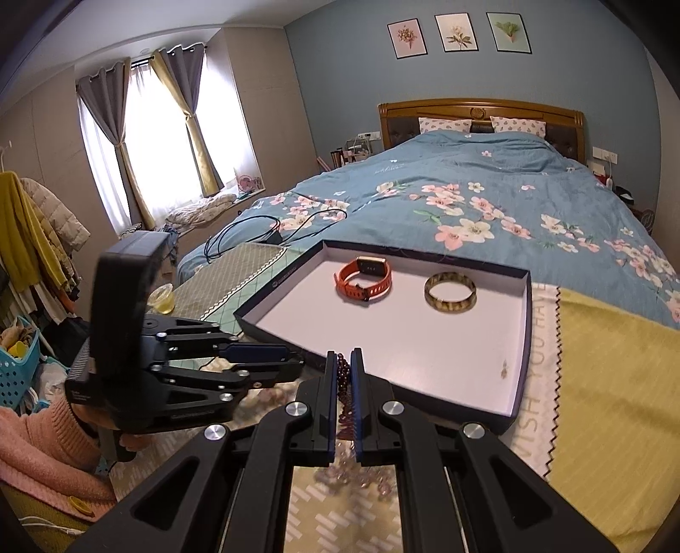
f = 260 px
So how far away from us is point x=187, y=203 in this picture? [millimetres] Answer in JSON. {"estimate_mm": 2112}
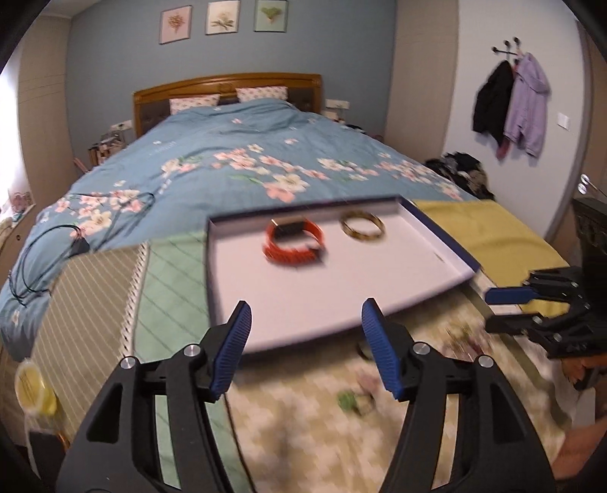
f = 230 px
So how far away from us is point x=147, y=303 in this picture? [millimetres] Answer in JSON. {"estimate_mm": 197}
